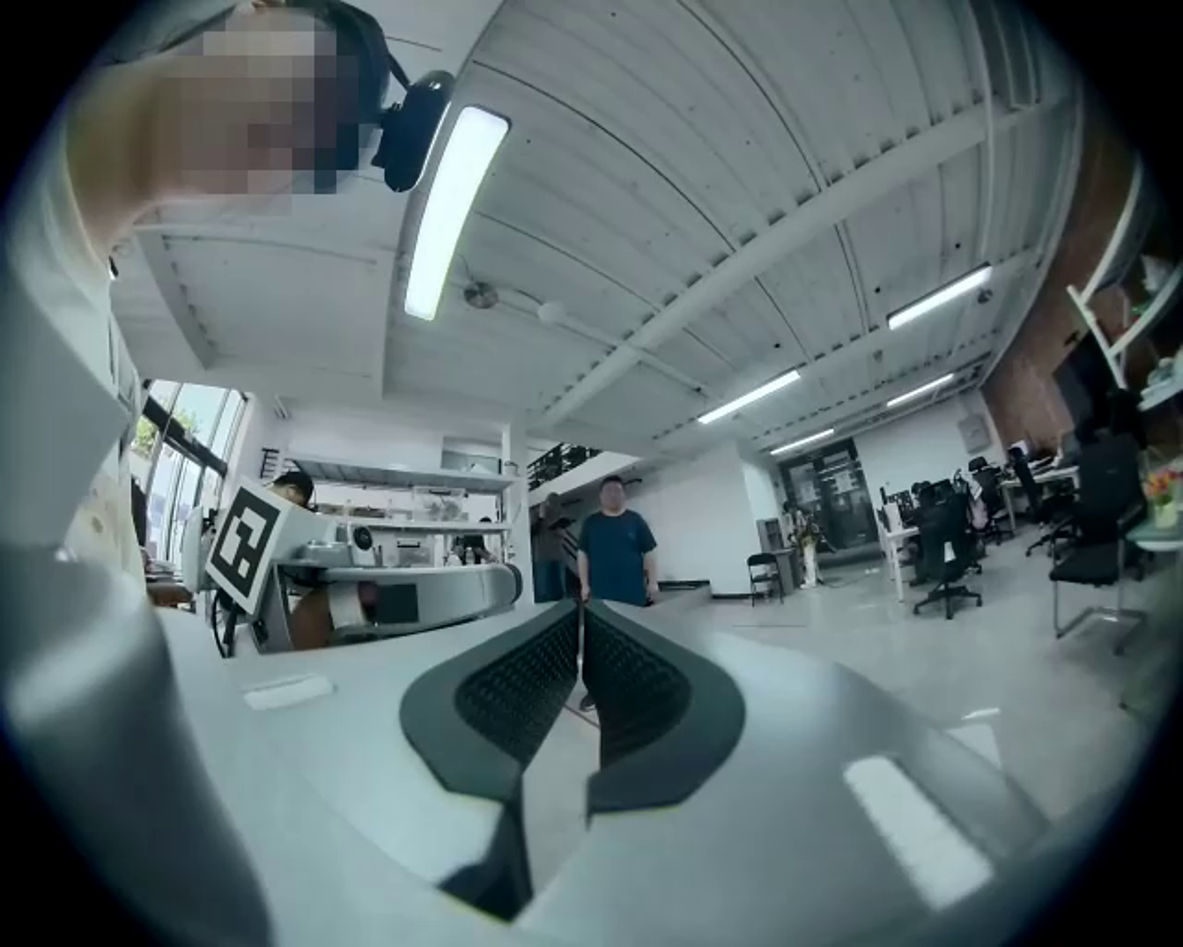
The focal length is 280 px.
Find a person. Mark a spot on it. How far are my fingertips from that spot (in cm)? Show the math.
Where the fingertips would meet: at (569, 600), depth ≈ 10.7 cm
Person: at (614, 553), depth ≈ 207.0 cm
Forward = object depth − fingertip depth = 207.0 − 10.7 = 196.3 cm
Right of the fingertips ≈ 21.4 cm
Down from the fingertips ≈ 59.6 cm
Total distance = √(forward² + right² + down²) = √(196.3² + 21.4² + 59.6²) = 206.3 cm
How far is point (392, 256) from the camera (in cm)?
114.4
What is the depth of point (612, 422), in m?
4.060
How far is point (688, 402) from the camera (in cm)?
362.5
